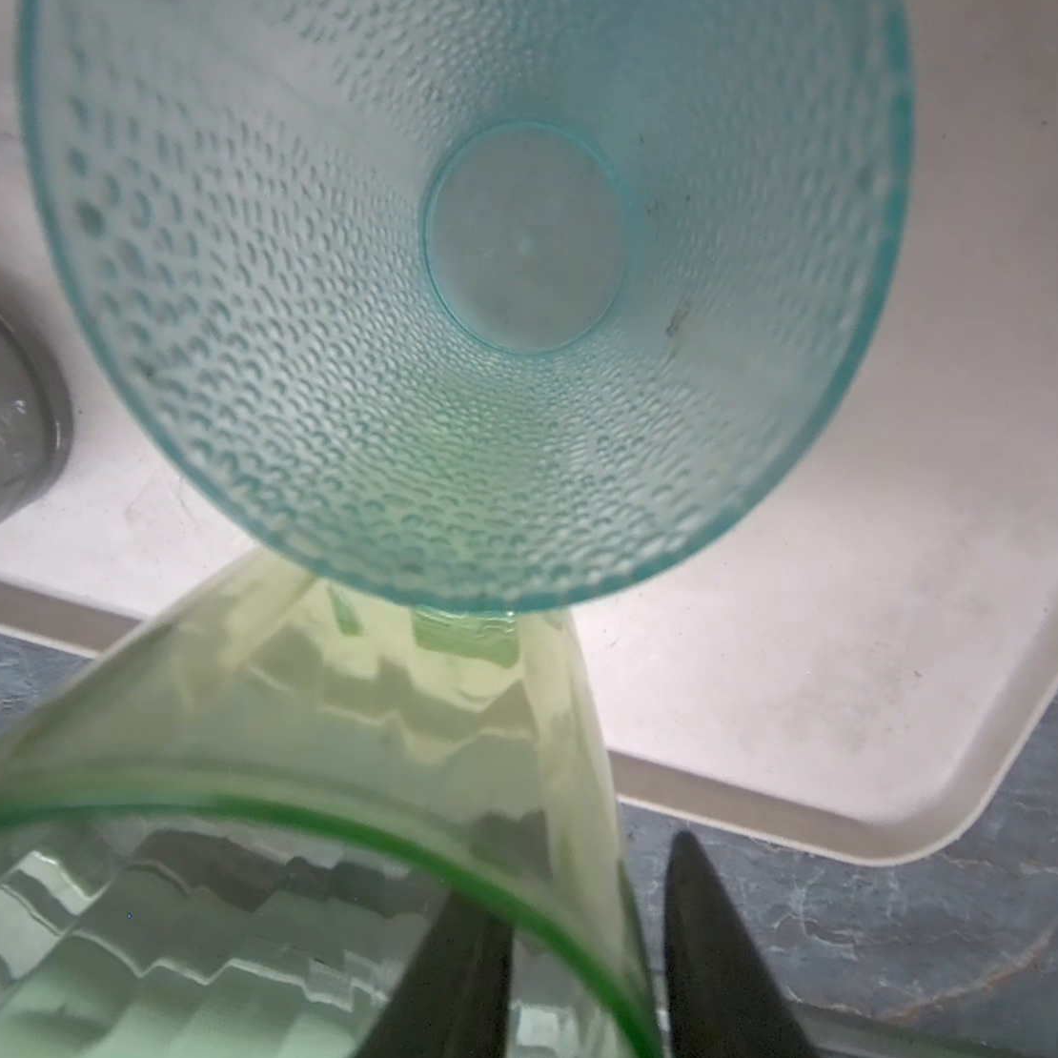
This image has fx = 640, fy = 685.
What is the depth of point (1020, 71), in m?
0.162
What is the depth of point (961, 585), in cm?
20.4
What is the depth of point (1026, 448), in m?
0.192
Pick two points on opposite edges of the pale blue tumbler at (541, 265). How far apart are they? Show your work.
Real size ≈ 7.8 cm
Opposite edges: (58, 265), (893, 265)
Size in pixels = 893 - 58 = 835 px
